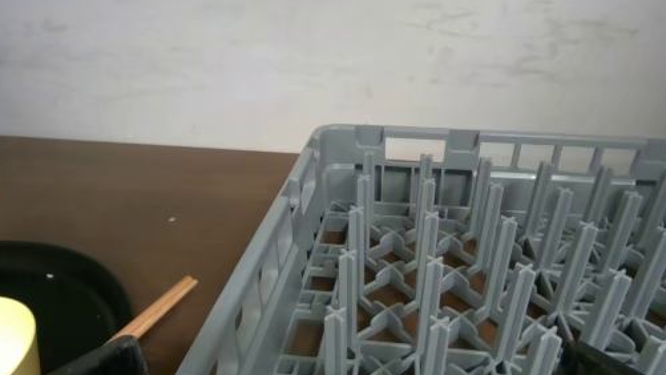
Input: Taking pixel [479, 341] as the closer one, how much farther is pixel [562, 255]?
Output: About 0.078 m.
Input: What's the straight distance from pixel [646, 323] over to pixel [460, 248]?
Output: About 0.150 m.
Input: the depth at pixel [646, 323]?
Output: About 0.306 m.
Input: Give me the range from the camera to pixel [460, 248].
Output: About 0.390 m.
Input: Is pixel [63, 105] in front of pixel [560, 43], as seen from the camera? Return a boolean.
Output: False
Input: the depth at pixel [629, 185]?
Output: About 0.393 m.
